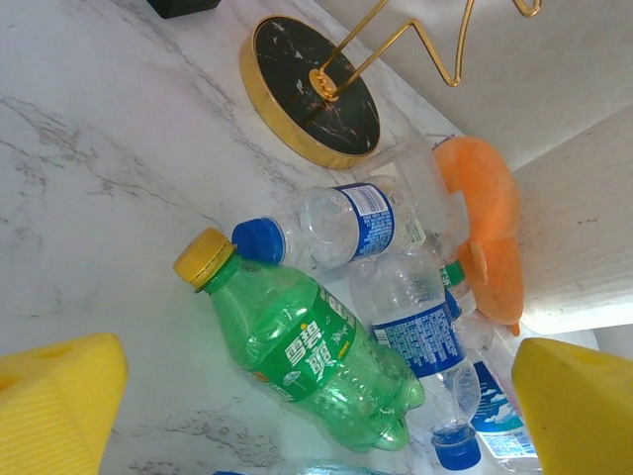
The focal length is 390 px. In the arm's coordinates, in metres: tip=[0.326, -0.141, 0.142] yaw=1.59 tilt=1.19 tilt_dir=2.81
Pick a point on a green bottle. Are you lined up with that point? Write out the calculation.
Green bottle: pixel (308, 346)
Going straight down, the gripper lands at: (139, 406)
Gap right in the picture ≈ 0.057 m
Gap up in the picture ≈ 0.029 m
Picture right, in the arm's axes = (cos(yaw), sin(yaw)) = (cos(1.59), sin(1.59)) = (-0.019, 1.000)
Picture up, in the arm's axes = (-sin(yaw), cos(yaw)) = (-1.000, -0.019)
Move = gap right × picture right + gap up × picture up = 0.057 × (-0.019, 1.000) + 0.029 × (-1.000, -0.019) = (-0.030, 0.056) m
Target = tip + move = (0.326, -0.141) + (-0.030, 0.056) = (0.296, -0.085) m
Length of the move = √((-0.030)² + 0.056²) = 0.064 m
Lined up (within 0.02 m)? 0.064 ≥ 0.02, so no
